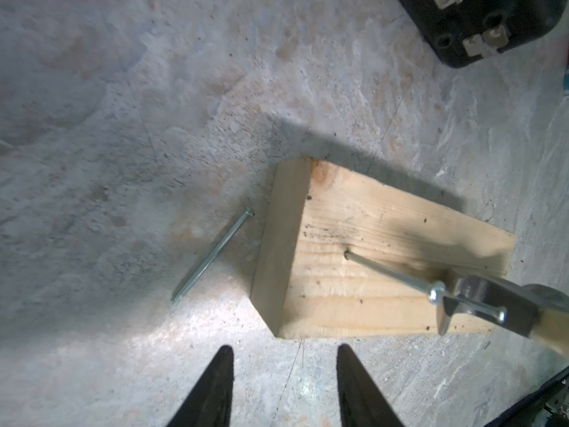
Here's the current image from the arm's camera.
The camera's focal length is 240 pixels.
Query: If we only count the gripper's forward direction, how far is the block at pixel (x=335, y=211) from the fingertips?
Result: 4 cm.
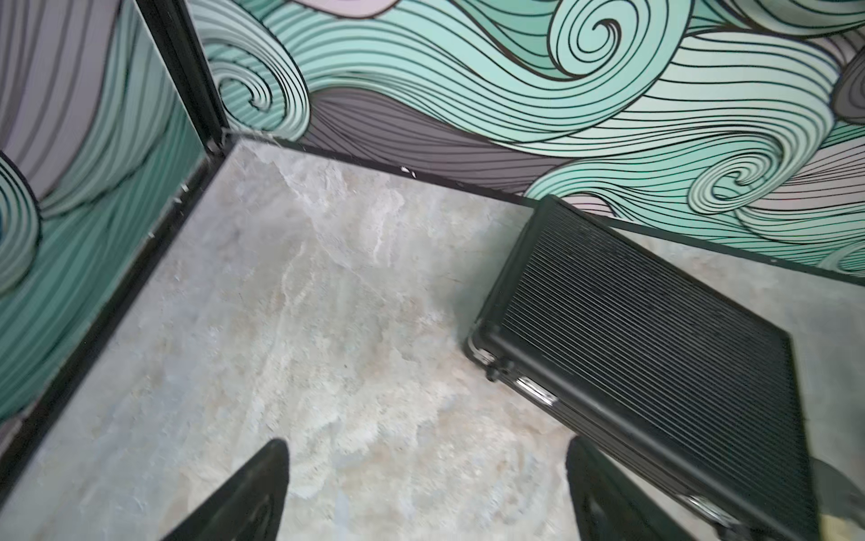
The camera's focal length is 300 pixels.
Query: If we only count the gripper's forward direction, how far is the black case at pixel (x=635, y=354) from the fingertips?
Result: 15 cm.
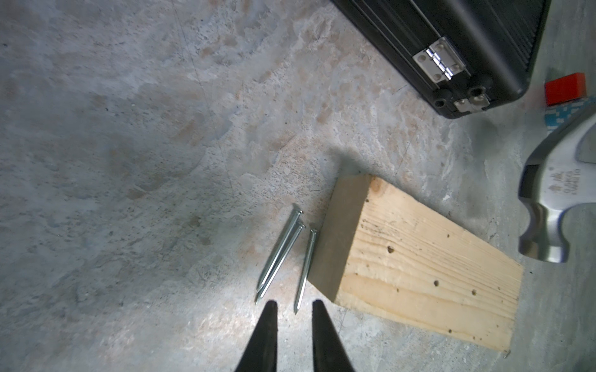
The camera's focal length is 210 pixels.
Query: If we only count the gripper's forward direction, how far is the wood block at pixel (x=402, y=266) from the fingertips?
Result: 4 cm.
